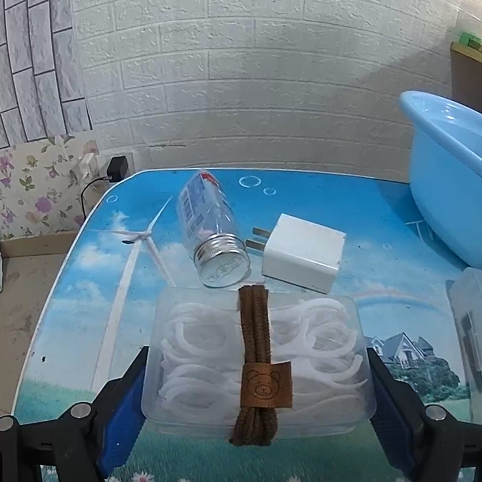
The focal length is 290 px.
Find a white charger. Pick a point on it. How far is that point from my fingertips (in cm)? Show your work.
Where the fingertips would meet: pixel (255, 348), depth ~ 13.1 cm
White charger: pixel (303, 254), depth ~ 16.7 cm
Ahead = object depth - fingertip depth = 16.7 - 13.1 = 3.6 cm
Right of the fingertips ~ 2.7 cm
Down from the fingertips ~ -4.5 cm
Straight-line distance = sqrt(ahead**2 + right**2 + down**2) = sqrt(3.6**2 + 2.7**2 + (-4.5)**2) = 6.4 cm
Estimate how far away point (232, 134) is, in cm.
66.0
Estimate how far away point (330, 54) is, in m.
0.508
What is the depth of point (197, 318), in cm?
10.4
